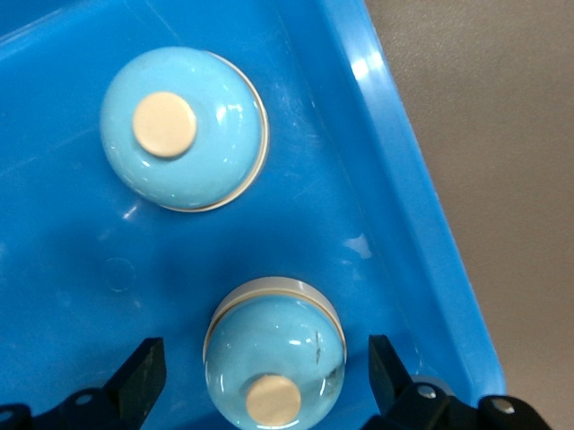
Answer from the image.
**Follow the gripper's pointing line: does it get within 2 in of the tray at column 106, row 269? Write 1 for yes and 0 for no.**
0

